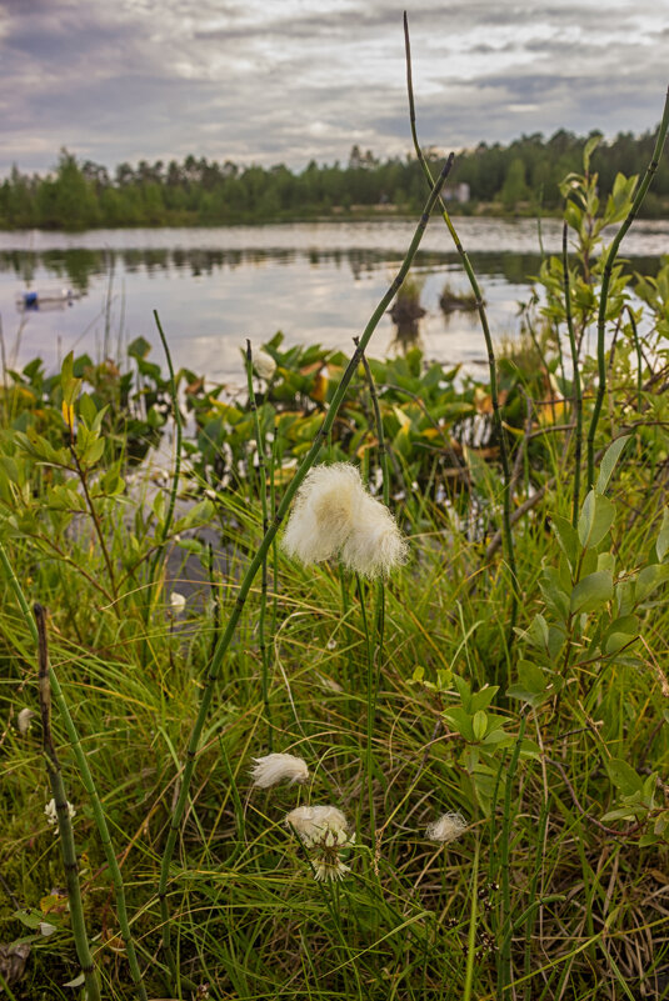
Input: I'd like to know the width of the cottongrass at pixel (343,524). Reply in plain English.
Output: roughly 0.066 metres
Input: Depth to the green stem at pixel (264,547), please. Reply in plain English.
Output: It's 0.516 metres away.
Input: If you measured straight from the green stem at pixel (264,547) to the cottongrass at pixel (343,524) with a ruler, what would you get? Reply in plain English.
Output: 0.054 metres
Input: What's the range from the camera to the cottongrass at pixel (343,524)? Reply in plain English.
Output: Around 0.552 metres.
